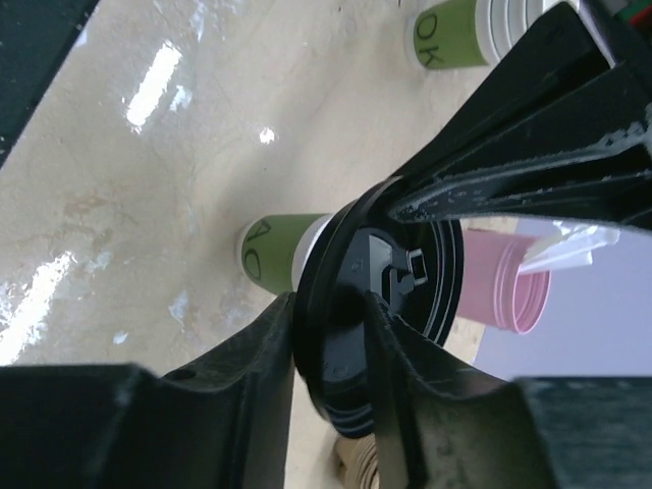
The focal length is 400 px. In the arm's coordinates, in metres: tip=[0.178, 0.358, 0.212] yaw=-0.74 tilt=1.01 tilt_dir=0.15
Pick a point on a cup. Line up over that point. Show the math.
Cup: pixel (275, 245)
Spot straight below the gripper: (330, 298)
Error right in the picture ≈ 0.078 m, ignoring height (the point only appears left of the landing spot because of the viewpoint)
Error up in the picture ≈ -0.002 m
Picture right, in the arm's axes = (cos(yaw), sin(yaw)) = (cos(-0.74), sin(-0.74)) = (0.738, -0.674)
Picture up, in the arm's axes = (-sin(yaw), cos(yaw)) = (0.674, 0.738)
Move = error right * picture right + error up * picture up = 0.078 * (0.738, -0.674) + (-0.002) * (0.674, 0.738) = (0.056, -0.054) m
Target = tip + move = (0.178, 0.358) + (0.056, -0.054) = (0.234, 0.304) m
Length of the move = sqrt(0.056^2 + (-0.054)^2) = 0.078 m
Lined up before the move (within 0.02 m)? 0.078 >= 0.02, so no
